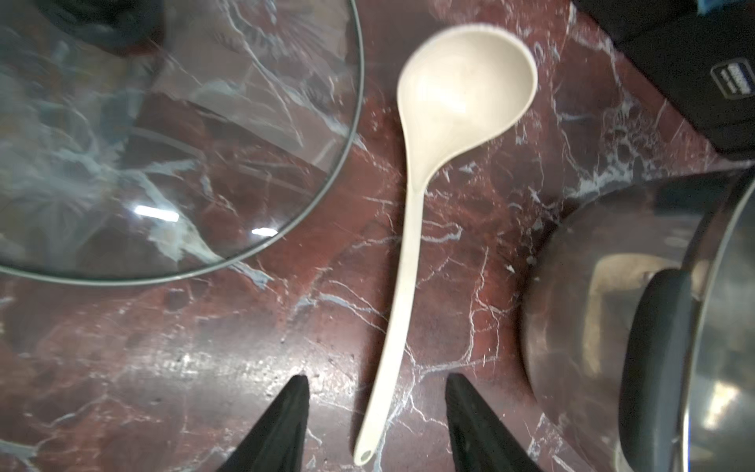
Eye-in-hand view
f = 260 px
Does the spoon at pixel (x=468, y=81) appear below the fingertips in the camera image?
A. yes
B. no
B
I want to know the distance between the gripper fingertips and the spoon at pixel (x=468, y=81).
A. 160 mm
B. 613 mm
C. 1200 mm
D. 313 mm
A
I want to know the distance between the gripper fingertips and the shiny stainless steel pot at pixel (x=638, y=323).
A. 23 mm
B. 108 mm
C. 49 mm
B
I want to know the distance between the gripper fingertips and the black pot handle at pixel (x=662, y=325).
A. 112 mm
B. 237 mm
A
